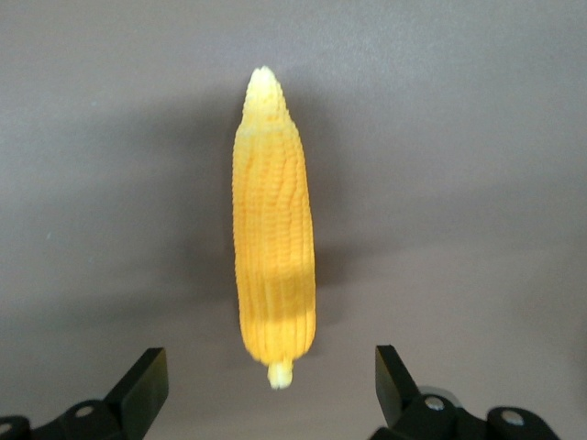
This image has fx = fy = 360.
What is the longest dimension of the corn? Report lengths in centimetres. ~21.2 centimeters
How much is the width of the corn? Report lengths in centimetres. ~4.8 centimeters
